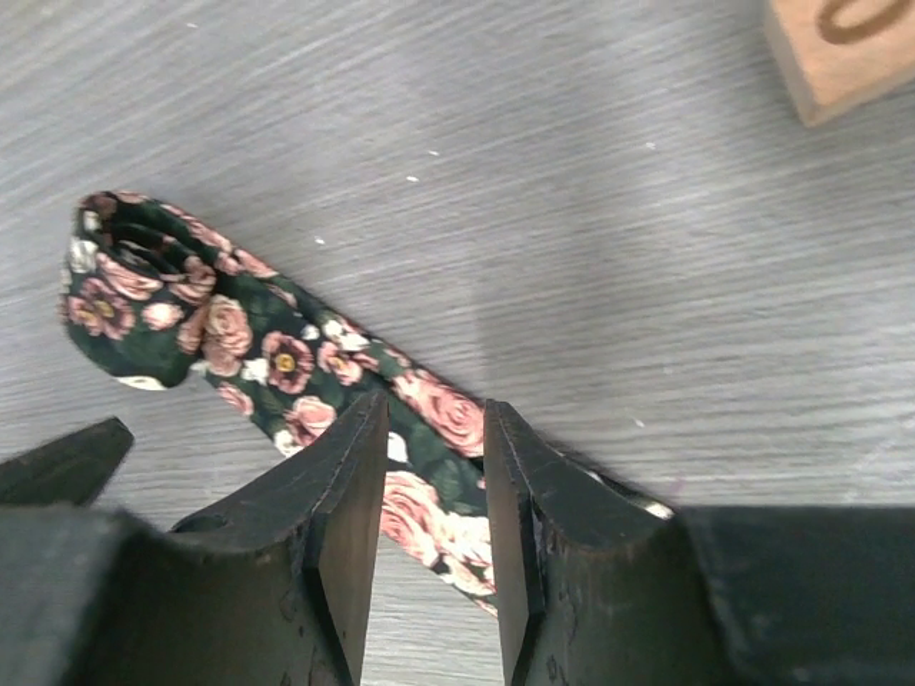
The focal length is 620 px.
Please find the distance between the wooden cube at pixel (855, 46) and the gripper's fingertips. Approx. 12.4 cm.
